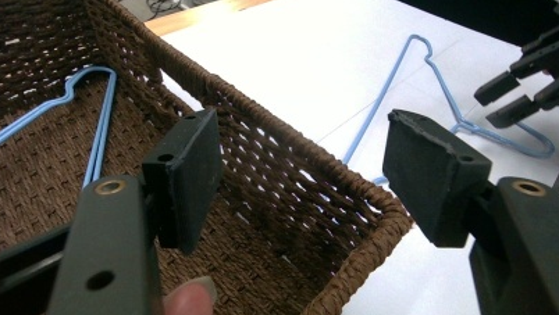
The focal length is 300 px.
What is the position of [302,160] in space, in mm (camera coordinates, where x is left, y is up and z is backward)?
(-12, -2, -163)

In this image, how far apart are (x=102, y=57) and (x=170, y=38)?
0.383ft

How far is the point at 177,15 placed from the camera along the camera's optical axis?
1.720ft

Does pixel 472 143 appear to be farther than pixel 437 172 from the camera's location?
Yes

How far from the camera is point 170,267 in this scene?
0.731ft

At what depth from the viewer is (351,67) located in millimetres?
426

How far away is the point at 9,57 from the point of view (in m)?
0.302

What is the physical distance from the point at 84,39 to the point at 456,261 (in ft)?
1.429

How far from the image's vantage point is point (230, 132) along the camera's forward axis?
210mm

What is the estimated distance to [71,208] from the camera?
0.815ft

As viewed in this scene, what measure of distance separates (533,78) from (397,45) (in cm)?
19.9

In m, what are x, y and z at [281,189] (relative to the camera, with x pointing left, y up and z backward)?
(-0.001, -0.020, -0.190)

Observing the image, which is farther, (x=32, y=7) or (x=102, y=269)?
(x=32, y=7)

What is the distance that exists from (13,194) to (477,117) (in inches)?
19.36

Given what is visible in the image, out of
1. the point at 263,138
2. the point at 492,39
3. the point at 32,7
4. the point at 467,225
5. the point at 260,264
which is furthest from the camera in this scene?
the point at 492,39

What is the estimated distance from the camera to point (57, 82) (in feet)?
1.127

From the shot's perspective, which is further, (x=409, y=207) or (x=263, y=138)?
(x=263, y=138)

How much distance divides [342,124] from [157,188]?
0.290 m

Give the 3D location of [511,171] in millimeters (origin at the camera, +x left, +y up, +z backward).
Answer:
(-243, -15, -312)

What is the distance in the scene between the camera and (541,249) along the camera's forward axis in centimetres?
5.4

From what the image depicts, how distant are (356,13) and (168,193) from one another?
1.866 feet

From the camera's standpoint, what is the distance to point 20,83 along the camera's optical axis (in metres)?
0.321

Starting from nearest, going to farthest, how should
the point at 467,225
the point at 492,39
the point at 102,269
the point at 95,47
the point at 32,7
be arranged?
1. the point at 102,269
2. the point at 467,225
3. the point at 32,7
4. the point at 95,47
5. the point at 492,39
